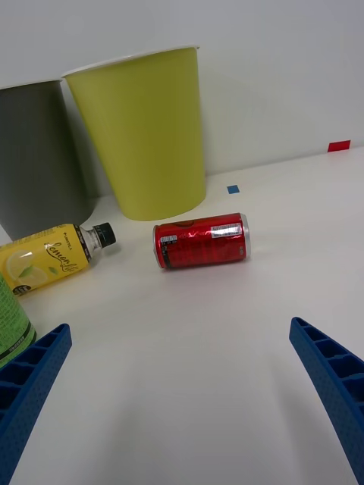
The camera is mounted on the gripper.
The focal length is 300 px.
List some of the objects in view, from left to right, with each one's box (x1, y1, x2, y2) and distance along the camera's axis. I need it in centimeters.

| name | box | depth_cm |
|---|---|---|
| yellow lemon drink bottle | [0, 223, 116, 296] | 35.0 |
| dark gray bin | [0, 80, 93, 240] | 46.0 |
| yellow-green bin | [63, 46, 206, 221] | 39.2 |
| red soda can | [153, 213, 250, 268] | 32.0 |
| blue tape piece | [227, 185, 240, 194] | 53.7 |
| red tape piece | [328, 140, 351, 152] | 61.2 |

